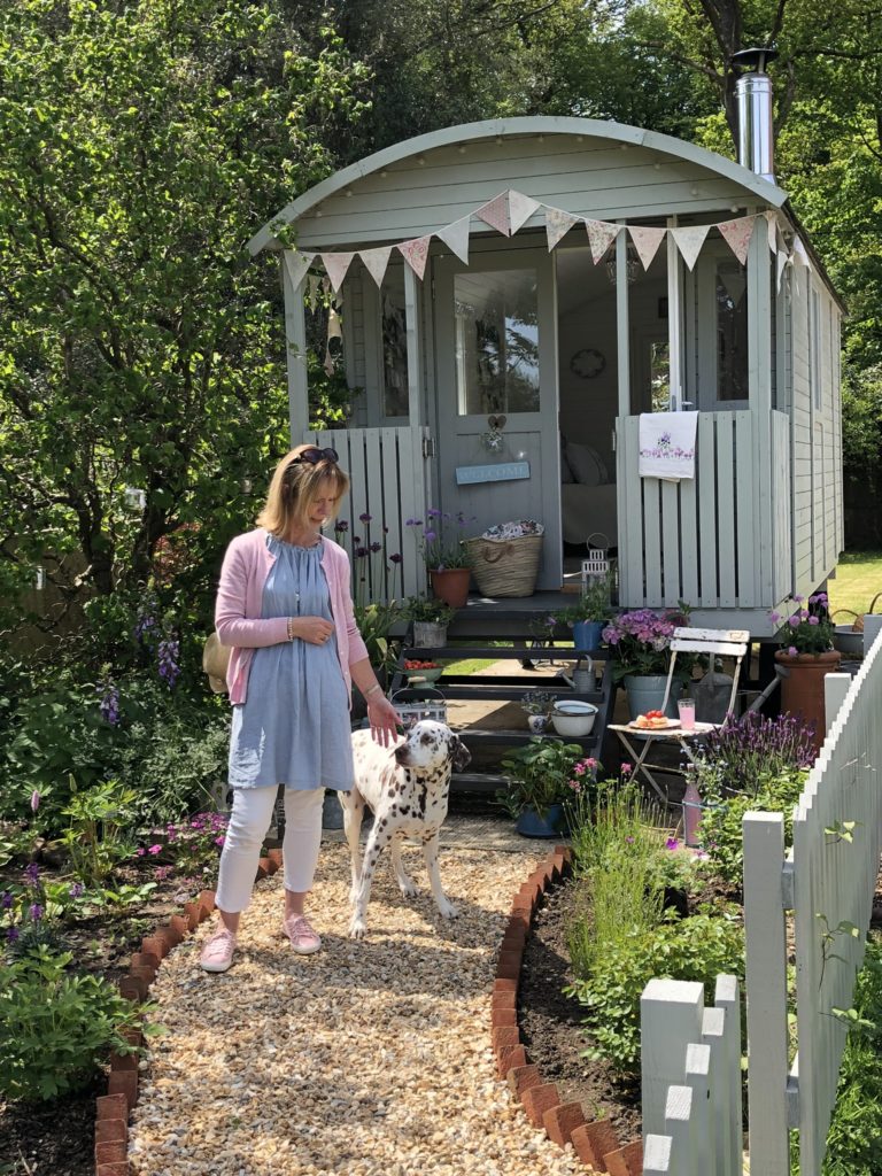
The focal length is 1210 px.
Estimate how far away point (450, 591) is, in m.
8.02
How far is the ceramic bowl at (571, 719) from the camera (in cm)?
669.1
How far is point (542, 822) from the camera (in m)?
6.05
